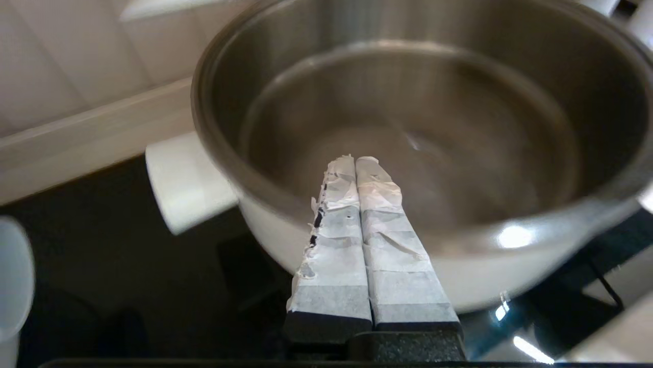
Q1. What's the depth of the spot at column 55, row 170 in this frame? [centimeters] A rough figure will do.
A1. 36 cm.

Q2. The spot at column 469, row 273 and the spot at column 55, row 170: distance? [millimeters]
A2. 424 mm.

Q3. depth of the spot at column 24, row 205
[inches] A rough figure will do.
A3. 13 in.

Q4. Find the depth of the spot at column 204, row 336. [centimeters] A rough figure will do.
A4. 24 cm.

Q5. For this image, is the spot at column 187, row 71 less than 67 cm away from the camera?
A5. Yes.

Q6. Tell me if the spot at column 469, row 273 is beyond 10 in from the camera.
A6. No.

